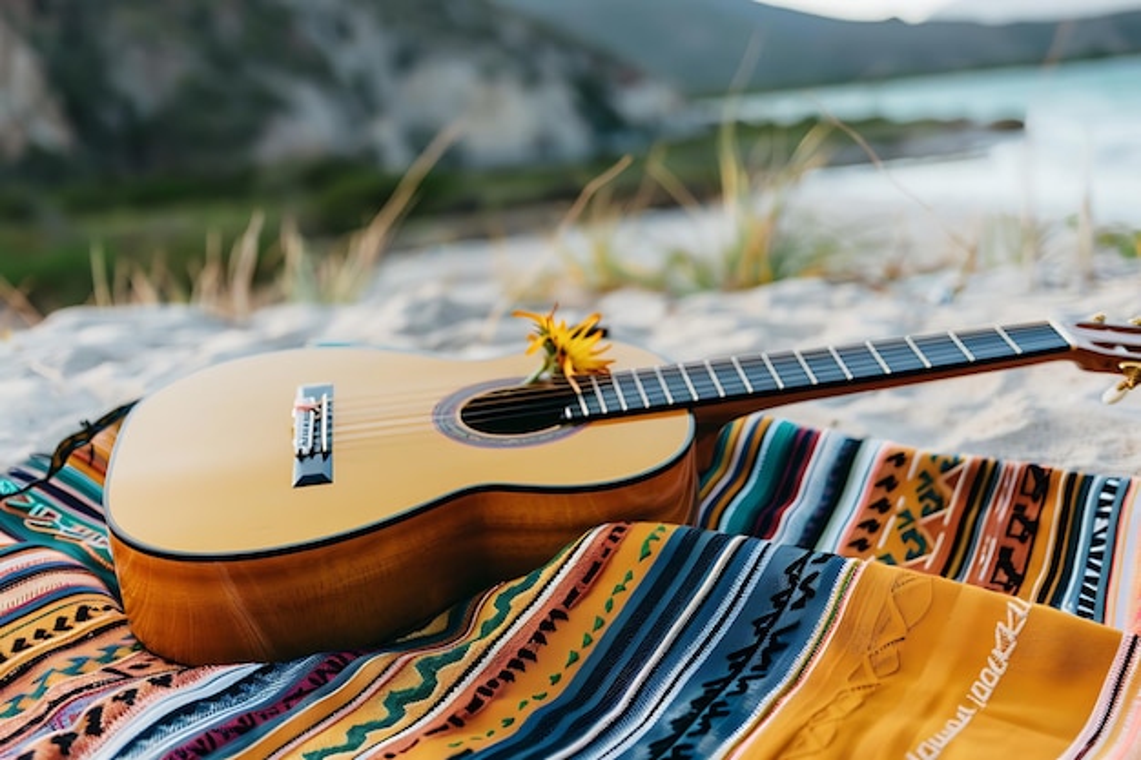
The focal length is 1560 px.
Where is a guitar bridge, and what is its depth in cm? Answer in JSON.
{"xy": [314, 434], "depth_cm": 135.5}
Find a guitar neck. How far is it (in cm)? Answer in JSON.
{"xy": [812, 372], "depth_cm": 134.7}
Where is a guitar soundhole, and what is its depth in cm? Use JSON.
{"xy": [505, 414], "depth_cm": 139.4}
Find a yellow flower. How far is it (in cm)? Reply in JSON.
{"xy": [567, 347], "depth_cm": 142.5}
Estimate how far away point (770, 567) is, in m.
1.205
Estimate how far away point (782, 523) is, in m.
1.427
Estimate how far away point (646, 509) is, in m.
1.301
